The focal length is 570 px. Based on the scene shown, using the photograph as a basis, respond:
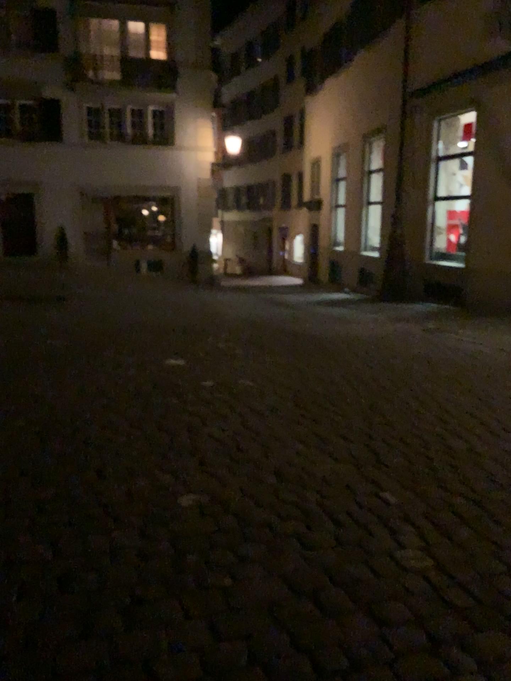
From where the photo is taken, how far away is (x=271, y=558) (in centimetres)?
234

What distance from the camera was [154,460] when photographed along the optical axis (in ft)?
10.8

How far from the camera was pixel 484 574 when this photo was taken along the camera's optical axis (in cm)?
229

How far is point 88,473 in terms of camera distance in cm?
306

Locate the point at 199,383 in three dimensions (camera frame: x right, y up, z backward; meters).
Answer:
(-0.47, -0.43, -4.91)

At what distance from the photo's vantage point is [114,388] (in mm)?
4656

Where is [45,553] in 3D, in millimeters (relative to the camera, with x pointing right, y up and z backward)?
(-849, -895, -2322)

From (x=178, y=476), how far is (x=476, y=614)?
1609mm

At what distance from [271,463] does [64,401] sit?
182 cm

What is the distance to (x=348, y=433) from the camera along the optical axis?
3842 millimetres

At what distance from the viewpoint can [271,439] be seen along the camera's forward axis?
3695 millimetres

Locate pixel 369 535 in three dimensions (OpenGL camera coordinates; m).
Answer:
(0.52, -0.90, -2.56)

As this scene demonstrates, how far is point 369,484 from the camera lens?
3.06 meters

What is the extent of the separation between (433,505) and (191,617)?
1423 millimetres

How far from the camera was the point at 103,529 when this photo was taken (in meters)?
2.51
